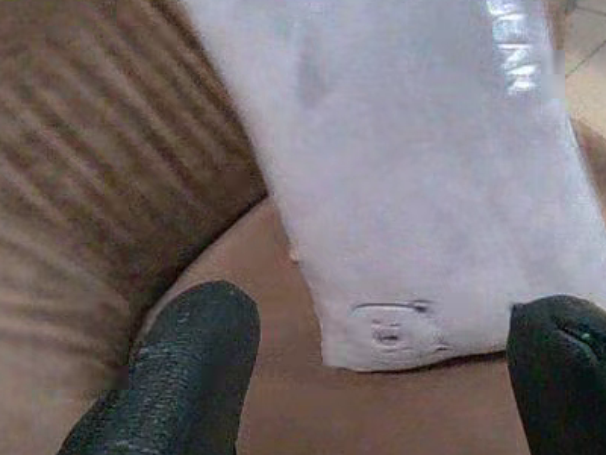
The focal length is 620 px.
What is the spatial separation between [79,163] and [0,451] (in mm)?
302

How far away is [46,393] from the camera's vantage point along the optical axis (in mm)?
592

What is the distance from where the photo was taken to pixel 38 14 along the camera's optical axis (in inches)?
25.96

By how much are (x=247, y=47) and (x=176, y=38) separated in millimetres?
270

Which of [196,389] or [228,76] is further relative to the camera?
[228,76]

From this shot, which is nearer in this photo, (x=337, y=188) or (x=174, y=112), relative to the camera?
(x=337, y=188)

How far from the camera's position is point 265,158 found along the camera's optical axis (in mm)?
504

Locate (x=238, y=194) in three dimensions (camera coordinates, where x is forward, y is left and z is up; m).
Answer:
(0.804, 0.081, 0.041)

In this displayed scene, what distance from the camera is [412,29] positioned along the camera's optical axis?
1.379 feet

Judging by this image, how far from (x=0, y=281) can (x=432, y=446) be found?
439 millimetres

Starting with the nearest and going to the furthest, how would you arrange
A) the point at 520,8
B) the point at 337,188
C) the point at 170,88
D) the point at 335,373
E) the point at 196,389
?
the point at 196,389, the point at 520,8, the point at 337,188, the point at 335,373, the point at 170,88

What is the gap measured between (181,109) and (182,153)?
0.164 feet

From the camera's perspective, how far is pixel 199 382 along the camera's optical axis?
71mm

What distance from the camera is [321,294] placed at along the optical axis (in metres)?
0.54

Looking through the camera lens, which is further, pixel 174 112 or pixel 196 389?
pixel 174 112

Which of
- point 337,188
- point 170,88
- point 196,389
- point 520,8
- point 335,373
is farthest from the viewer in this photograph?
point 170,88

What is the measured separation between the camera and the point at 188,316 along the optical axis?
3.36 inches

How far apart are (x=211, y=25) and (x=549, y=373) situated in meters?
0.45

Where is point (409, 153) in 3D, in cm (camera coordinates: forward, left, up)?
(45.1, -7.9, 5.3)

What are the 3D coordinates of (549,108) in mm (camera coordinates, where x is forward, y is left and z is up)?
(436, -175, 84)

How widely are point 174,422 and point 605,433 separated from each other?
49mm

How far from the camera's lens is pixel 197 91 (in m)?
0.73

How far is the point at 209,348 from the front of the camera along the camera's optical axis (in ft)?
0.26
